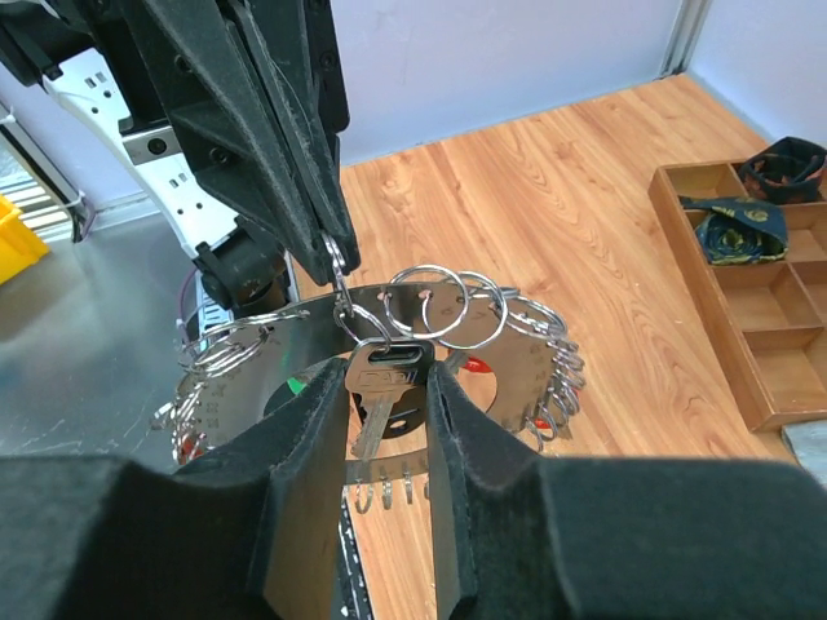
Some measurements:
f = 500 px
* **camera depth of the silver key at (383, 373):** 0.143 m
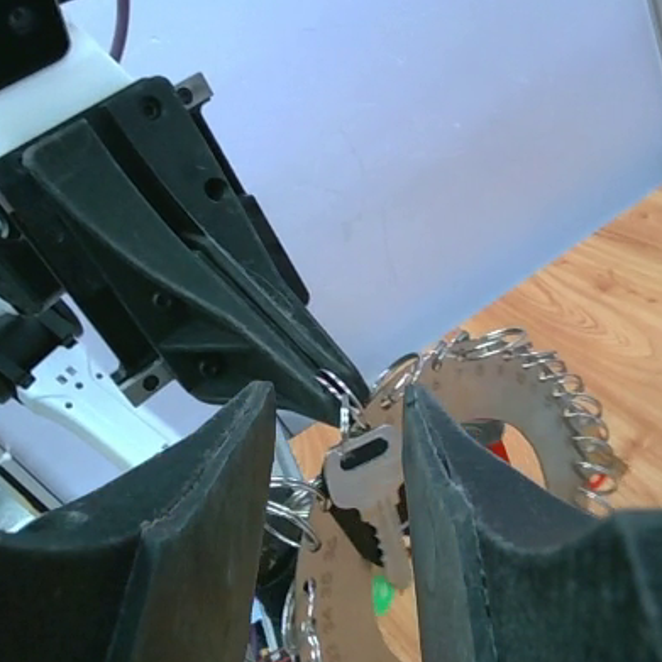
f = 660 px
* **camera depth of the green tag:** 0.196 m
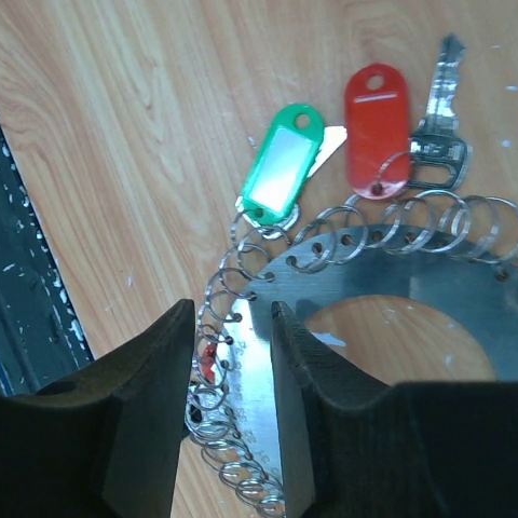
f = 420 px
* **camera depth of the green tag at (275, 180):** 0.166 m
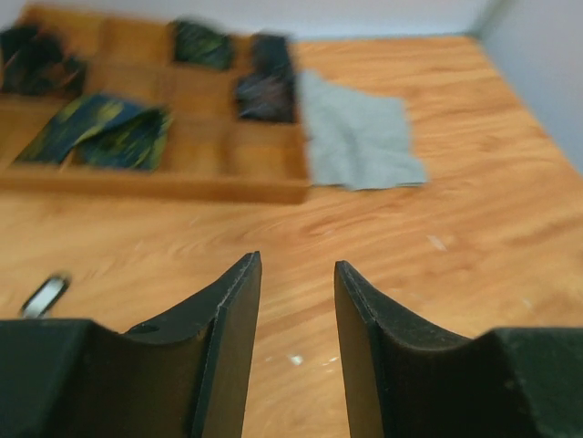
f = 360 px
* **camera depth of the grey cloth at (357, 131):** 0.511 m
